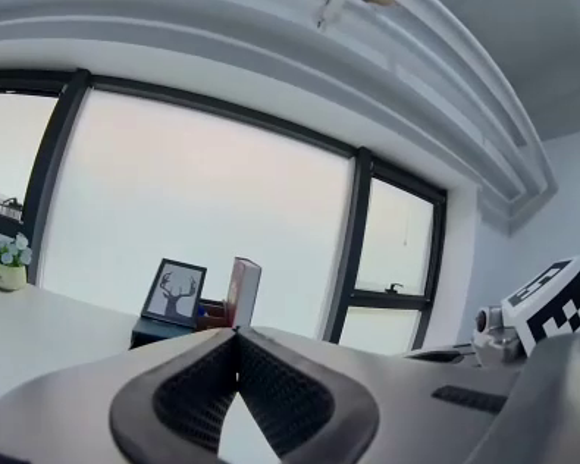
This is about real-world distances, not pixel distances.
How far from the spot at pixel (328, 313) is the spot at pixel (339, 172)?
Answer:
2.7 feet
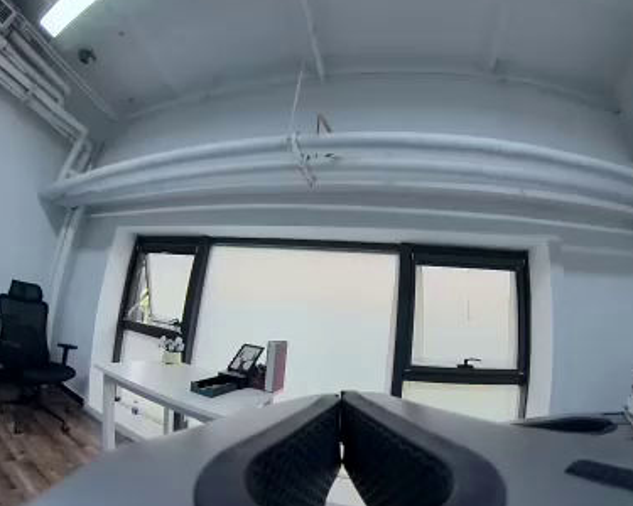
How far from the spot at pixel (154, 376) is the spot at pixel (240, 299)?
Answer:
3.1 feet
